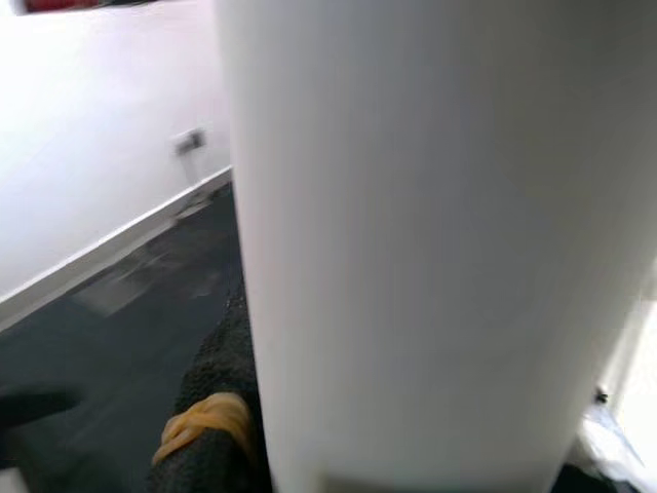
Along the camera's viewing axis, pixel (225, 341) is 2.9 inches out.
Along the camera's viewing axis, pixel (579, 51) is 1.6 inches out.
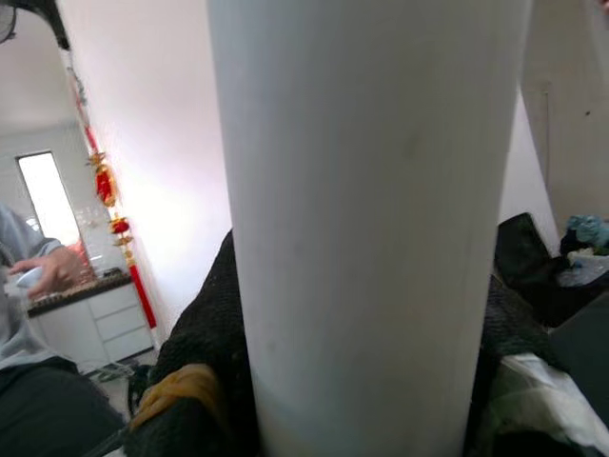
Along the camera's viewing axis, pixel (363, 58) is 1.9 inches out.
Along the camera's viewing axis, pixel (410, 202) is 2.1 inches out.
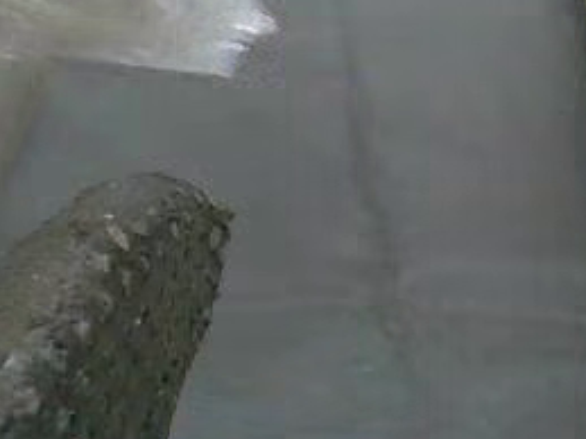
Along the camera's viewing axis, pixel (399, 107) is 9.2 inches out.
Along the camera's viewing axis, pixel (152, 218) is 3.4 inches out.
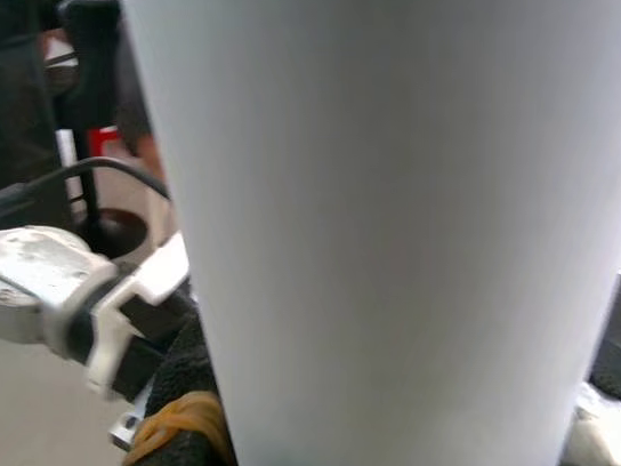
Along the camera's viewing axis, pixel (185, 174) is 2.2 inches out.
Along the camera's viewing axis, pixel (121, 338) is 8.4 inches out.
